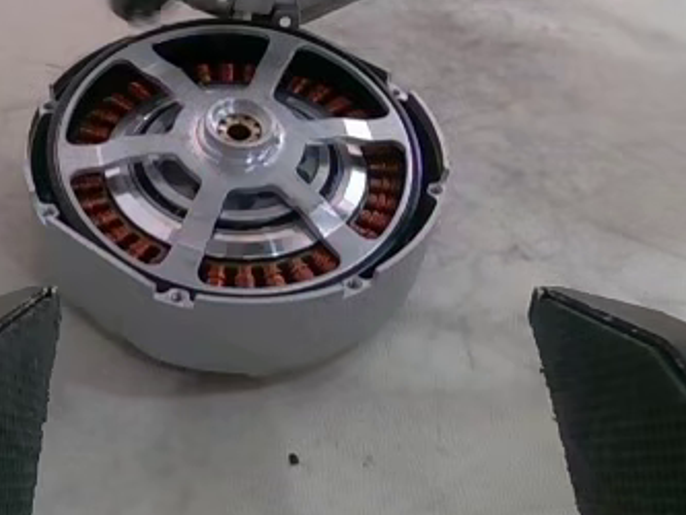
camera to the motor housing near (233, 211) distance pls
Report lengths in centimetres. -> 15.0 centimetres.
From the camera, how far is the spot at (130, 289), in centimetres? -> Somewhere near 14.1 centimetres.
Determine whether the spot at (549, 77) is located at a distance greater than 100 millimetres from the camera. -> Yes
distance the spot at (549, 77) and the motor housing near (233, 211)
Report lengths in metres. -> I get 0.142 metres.
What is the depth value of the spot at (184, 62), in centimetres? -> Looks like 17.9 centimetres.
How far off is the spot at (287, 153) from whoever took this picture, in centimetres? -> Close to 15.9 centimetres.
